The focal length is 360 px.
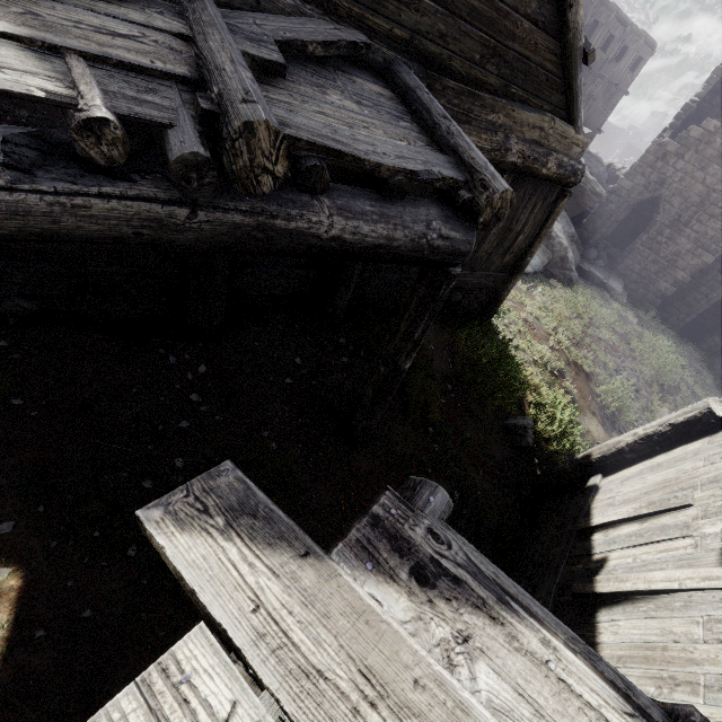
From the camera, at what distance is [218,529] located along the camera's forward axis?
5.43 feet

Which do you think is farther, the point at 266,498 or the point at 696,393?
the point at 696,393

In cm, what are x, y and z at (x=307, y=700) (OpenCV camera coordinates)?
(-19, 119, 126)

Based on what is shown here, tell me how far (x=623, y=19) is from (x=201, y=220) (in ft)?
119

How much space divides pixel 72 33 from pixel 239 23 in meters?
1.52

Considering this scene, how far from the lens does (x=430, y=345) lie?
7.62 meters

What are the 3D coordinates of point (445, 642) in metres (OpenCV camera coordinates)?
(0.35, 1.16, 1.49)

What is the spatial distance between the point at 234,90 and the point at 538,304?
1262 centimetres

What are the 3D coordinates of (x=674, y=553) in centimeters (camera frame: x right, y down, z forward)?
(322, 198, 371)

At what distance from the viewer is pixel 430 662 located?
1420 mm

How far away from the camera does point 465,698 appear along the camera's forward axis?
1356 mm

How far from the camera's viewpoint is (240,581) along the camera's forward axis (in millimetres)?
1506

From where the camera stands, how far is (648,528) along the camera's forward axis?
420cm

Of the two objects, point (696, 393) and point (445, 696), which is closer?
point (445, 696)

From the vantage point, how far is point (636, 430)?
582cm

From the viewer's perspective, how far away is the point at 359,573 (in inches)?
64.2

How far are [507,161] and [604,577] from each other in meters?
5.93

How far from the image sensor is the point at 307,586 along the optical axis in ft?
5.05

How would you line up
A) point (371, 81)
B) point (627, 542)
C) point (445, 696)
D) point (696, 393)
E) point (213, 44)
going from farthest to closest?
point (696, 393) > point (627, 542) > point (371, 81) > point (213, 44) > point (445, 696)

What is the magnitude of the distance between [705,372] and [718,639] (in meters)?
20.6

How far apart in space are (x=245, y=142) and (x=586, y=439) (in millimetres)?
10203

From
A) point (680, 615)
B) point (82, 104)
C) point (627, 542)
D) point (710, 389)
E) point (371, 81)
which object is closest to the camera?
point (82, 104)

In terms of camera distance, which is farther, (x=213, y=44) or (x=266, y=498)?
(x=213, y=44)
